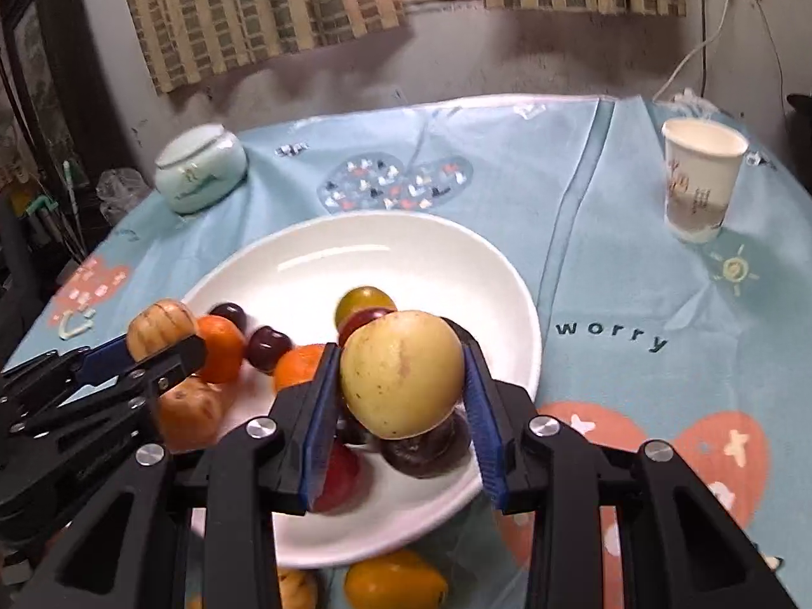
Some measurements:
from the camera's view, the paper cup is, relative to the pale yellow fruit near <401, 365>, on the right.
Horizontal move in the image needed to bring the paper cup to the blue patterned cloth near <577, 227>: left.
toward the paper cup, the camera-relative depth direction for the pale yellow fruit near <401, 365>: farther
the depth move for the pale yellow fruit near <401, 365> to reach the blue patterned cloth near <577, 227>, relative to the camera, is farther
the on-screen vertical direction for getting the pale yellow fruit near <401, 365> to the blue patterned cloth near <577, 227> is up
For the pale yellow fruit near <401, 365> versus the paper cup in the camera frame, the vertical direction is down.
